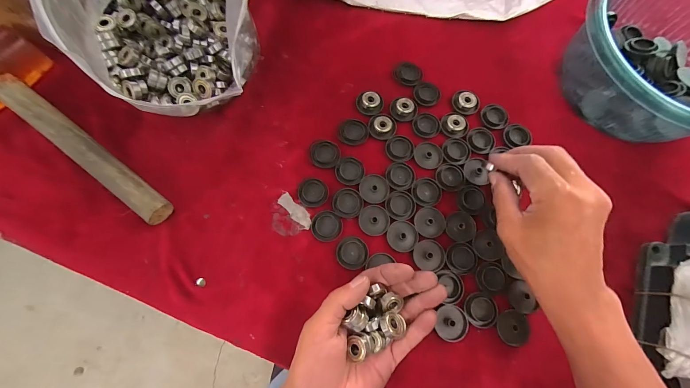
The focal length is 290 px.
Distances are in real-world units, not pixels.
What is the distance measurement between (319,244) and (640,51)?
457 millimetres

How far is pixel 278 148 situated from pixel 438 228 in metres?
0.201

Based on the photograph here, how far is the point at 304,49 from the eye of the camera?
1.244 feet

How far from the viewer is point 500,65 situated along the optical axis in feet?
1.217

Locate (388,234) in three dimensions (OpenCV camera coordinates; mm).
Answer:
(47, 44, 312)

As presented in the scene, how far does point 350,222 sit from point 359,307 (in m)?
0.090

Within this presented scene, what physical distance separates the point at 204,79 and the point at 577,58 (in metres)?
0.429

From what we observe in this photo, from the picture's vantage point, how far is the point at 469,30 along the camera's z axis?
0.385 m

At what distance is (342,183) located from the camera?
0.326 m

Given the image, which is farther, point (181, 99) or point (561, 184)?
point (181, 99)

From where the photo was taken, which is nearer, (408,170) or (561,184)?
(561,184)

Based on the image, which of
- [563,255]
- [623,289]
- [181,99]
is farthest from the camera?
[623,289]

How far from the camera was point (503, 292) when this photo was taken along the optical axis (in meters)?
0.298

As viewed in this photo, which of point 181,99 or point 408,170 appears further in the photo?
point 408,170

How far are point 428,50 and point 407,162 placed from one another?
0.163 meters

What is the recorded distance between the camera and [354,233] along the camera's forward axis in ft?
1.016

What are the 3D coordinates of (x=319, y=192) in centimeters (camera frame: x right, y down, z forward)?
(-2.8, -0.2, 31.9)

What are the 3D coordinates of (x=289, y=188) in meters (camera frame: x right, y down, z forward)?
(-0.062, -0.006, 0.326)

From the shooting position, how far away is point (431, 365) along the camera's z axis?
28.1 centimetres

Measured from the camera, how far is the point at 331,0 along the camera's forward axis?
38.6 centimetres

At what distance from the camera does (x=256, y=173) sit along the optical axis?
1.078ft

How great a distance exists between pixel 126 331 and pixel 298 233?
37.93 inches

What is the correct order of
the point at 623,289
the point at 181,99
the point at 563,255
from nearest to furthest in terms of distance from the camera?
1. the point at 563,255
2. the point at 181,99
3. the point at 623,289
